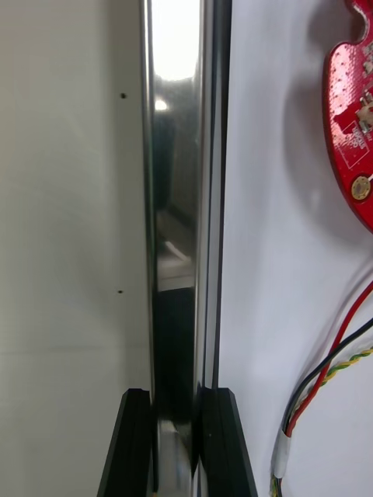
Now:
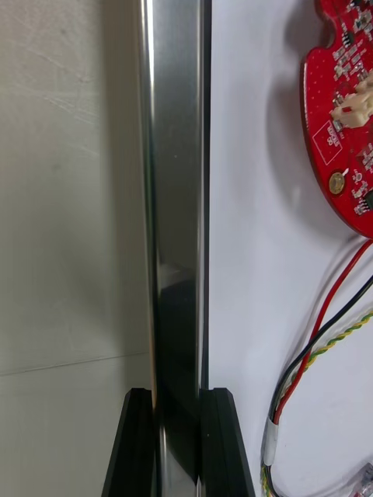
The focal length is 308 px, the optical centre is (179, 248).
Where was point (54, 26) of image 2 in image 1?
out of view
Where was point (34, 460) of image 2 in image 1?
out of view
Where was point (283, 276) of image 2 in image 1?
out of view
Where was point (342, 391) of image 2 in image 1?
out of view
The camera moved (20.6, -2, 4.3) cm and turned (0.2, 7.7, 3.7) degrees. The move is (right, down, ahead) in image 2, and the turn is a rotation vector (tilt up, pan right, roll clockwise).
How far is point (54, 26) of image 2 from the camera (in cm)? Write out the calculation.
Match in image 1: out of view, so can't triangulate
Depth by eye ~ 8.3 cm
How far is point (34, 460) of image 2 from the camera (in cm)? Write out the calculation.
Match in image 1: out of view, so can't triangulate
Depth by eye ~ 12.9 cm
